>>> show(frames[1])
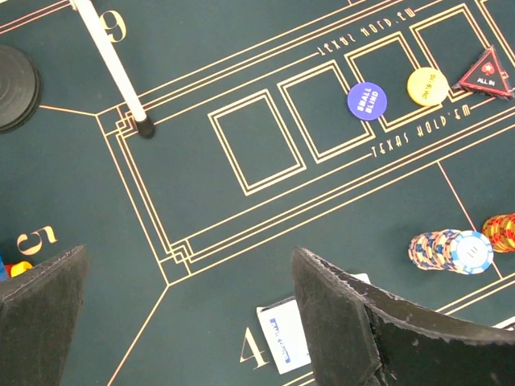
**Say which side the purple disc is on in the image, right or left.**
Right.

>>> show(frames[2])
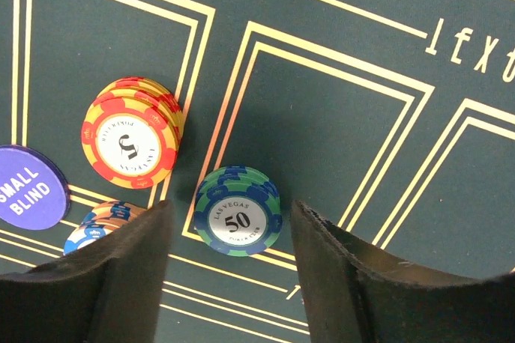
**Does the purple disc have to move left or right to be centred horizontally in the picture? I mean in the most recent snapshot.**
Right.

